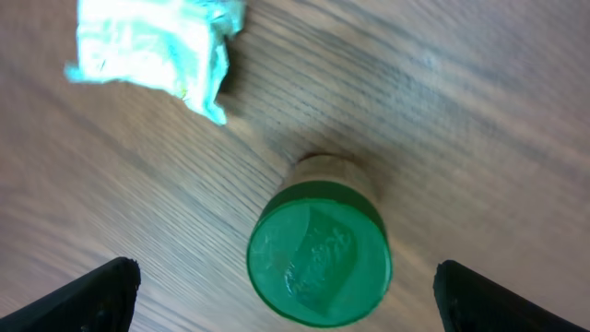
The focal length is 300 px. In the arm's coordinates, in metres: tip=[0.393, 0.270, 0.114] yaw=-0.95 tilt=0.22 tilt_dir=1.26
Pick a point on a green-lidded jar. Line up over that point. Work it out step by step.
Green-lidded jar: at (320, 266)
Going straight down, the gripper lands at: (303, 226)
Gap right in the image ≈ 0.008 m
Gap up in the image ≈ -0.018 m
Image right, in the arm's axes = (cos(yaw), sin(yaw)) = (cos(-0.95), sin(-0.95)) = (0.582, -0.813)
Image up, in the arm's axes = (-sin(yaw), cos(yaw)) = (0.813, 0.582)
Move = gap right × image right + gap up × image up = 0.008 × (0.582, -0.813) + (-0.018) × (0.813, 0.582) = (-0.010, -0.017) m
Goal = tip + move = (0.393, 0.270) + (-0.010, -0.017) = (0.383, 0.253) m
Distance to move = √((-0.010)² + (-0.017)²) = 0.01972 m
Already lined up (within 0.02 m)? 0.01972 < 0.02, so yes
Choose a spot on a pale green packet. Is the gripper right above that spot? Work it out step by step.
Pale green packet: at (152, 41)
Going straight down, the gripper lands at: (303, 226)
Gap right in the image ≈ -0.095 m
Gap up in the image ≈ 0.084 m
Image right, in the arm's axes = (cos(yaw), sin(yaw)) = (cos(-0.95), sin(-0.95)) = (0.582, -0.813)
Image up, in the arm's axes = (-sin(yaw), cos(yaw)) = (0.813, 0.582)
Move = gap right × image right + gap up × image up = -0.095 × (0.582, -0.813) + 0.084 × (0.813, 0.582) = (0.013, 0.126) m
Goal = tip + move = (0.393, 0.270) + (0.013, 0.126) = (0.406, 0.396) m
Distance to move = √(0.013² + 0.126²) = 0.127 m
Lined up (within 0.02 m)? 0.127 ≥ 0.02, so no
